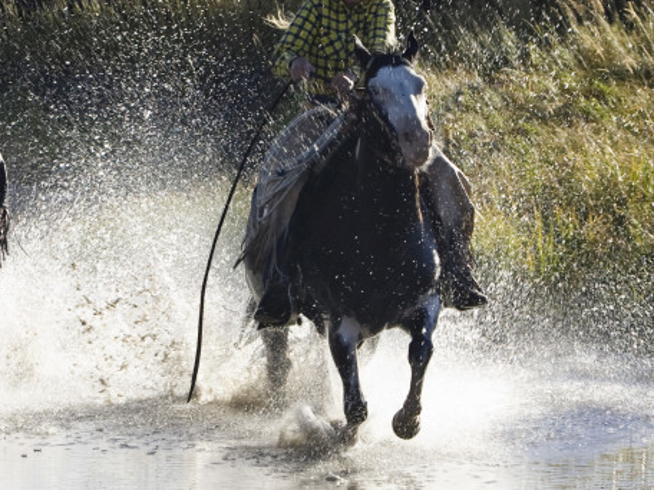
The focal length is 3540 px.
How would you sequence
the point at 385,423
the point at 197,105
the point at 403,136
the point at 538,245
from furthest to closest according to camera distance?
the point at 197,105, the point at 538,245, the point at 385,423, the point at 403,136

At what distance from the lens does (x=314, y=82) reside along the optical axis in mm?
18669

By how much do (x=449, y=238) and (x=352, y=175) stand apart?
1111 mm

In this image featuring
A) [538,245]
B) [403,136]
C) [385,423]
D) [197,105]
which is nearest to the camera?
[403,136]

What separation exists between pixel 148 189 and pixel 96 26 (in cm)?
691

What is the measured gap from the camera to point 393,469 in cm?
1647

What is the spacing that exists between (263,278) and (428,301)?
1790mm

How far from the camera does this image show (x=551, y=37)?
1454 inches

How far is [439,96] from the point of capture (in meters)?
34.4

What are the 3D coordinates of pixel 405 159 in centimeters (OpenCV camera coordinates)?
(35, -38, 1573)

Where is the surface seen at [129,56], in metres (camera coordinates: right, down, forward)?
(-2.30, -2.20, 41.29)

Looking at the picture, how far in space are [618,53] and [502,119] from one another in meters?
2.92

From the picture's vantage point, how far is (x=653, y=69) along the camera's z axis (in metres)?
33.9

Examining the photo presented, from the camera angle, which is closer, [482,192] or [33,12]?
[482,192]

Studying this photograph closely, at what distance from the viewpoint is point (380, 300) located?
673 inches

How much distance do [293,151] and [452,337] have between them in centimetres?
480

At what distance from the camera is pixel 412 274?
55.9ft

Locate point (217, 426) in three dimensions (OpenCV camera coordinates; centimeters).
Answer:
(-59, 97, 1904)

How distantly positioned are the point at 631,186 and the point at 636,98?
17.9ft

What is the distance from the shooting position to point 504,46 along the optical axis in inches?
1475

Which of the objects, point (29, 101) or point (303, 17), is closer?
point (303, 17)

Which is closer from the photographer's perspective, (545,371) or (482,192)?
(545,371)

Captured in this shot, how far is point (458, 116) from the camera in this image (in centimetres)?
3279
